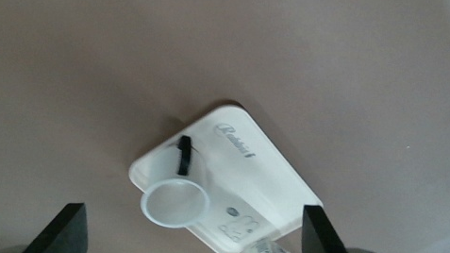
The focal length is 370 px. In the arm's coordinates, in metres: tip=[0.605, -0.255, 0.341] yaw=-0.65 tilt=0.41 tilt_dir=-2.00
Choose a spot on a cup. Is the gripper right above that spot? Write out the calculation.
Cup: pixel (175, 200)
Where the gripper would land: (182, 8)
Gap right in the picture ≈ -0.029 m
Gap up in the picture ≈ -0.284 m
Picture right, in the arm's axes = (cos(yaw), sin(yaw)) = (cos(-0.65), sin(-0.65)) = (0.796, -0.605)
Picture up, in the arm's axes = (-sin(yaw), cos(yaw)) = (0.605, 0.796)
Move = gap right × picture right + gap up × picture up = -0.029 × (0.796, -0.605) + (-0.284) × (0.605, 0.796) = (-0.195, -0.209) m
New position = tip + move = (0.605, -0.255) + (-0.195, -0.209) = (0.410, -0.464) m
Length of the move = √((-0.195)² + (-0.209)²) = 0.286 m
Lined up (within 0.02 m)? 0.286 ≥ 0.02, so no
